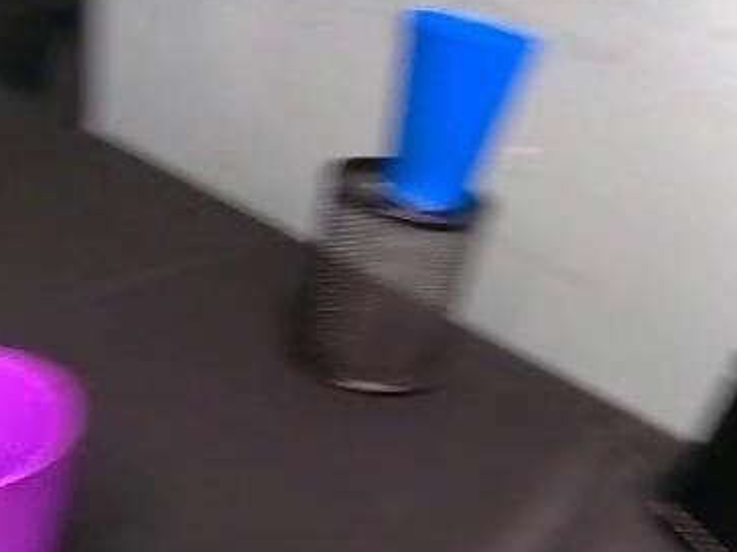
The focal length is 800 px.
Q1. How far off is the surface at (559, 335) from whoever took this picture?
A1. 29.7 inches.

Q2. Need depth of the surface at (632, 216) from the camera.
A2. 27.1 inches.

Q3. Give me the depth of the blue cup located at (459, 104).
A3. 14.7 inches.

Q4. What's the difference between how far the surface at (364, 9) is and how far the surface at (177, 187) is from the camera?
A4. 8.3 inches.

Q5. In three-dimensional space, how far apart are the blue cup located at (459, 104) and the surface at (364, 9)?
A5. 18.5 inches.

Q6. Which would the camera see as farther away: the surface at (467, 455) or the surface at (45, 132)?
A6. The surface at (45, 132).

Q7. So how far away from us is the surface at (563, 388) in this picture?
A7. 17.8 inches.

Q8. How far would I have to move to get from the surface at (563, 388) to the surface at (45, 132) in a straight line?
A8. 17.7 inches.

